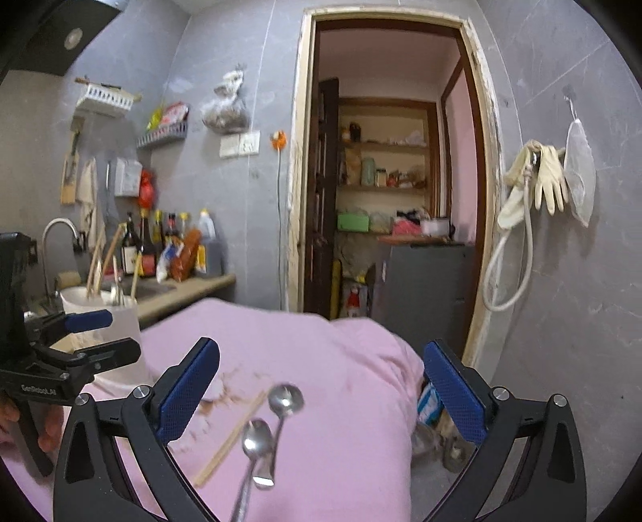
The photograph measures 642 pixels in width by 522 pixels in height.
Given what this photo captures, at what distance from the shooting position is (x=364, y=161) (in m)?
1.95

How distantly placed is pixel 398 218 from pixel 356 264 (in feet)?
1.78

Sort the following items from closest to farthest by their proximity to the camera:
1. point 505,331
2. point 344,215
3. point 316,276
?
1. point 505,331
2. point 316,276
3. point 344,215

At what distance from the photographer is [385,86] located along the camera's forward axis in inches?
65.88

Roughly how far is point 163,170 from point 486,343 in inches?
60.60

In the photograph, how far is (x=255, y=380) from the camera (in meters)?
0.32

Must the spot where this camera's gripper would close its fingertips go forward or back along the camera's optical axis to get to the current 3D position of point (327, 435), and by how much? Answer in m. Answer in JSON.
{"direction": "forward", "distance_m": 0.092}

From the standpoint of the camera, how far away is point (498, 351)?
718mm

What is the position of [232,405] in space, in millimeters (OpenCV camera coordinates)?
(-108, 172, 261)

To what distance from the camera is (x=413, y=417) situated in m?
0.26

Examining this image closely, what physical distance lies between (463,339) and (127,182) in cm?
153.8

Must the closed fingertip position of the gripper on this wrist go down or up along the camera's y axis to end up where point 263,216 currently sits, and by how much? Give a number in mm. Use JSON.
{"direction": "up", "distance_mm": 219}

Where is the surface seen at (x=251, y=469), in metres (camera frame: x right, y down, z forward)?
(-0.063, 0.189, 0.168)

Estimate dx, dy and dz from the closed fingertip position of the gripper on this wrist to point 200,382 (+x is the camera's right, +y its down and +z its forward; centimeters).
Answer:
(-4.9, 1.0, -4.5)

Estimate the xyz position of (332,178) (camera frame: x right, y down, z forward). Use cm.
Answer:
(9.2, -60.8, 159.2)

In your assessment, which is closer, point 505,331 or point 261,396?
point 261,396

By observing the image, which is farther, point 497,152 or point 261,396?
point 497,152

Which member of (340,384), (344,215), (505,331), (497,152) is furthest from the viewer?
(344,215)

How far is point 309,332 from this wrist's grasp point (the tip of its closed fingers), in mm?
343

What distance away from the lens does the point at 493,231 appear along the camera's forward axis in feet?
2.24

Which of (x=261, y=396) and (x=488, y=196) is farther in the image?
(x=488, y=196)

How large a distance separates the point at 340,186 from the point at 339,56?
1.18 meters

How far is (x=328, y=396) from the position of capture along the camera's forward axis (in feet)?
0.95

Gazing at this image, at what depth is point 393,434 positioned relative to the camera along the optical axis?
0.22 metres

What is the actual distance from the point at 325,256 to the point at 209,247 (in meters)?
0.91

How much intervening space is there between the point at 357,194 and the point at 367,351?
1850mm

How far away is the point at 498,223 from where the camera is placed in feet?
1.90
